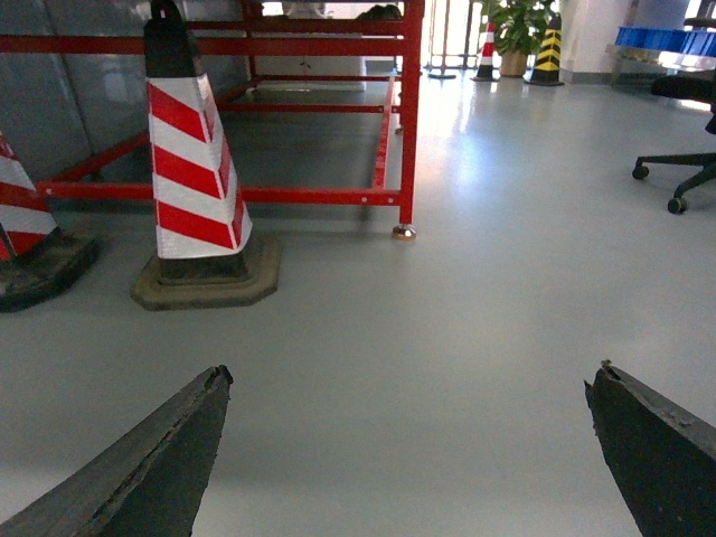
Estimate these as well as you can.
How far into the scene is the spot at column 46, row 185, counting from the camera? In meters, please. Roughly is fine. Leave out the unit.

1.43

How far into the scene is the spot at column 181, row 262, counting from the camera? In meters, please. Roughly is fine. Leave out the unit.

1.13

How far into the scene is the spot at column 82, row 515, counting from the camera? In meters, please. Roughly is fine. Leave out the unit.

0.06

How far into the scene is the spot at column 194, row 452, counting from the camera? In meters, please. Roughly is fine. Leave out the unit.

0.09

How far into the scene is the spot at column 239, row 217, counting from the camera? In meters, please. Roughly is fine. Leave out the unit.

1.18

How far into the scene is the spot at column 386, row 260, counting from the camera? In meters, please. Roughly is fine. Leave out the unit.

1.32

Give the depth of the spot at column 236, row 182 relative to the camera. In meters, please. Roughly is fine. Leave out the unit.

1.19

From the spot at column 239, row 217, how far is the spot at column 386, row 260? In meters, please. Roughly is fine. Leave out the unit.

0.43

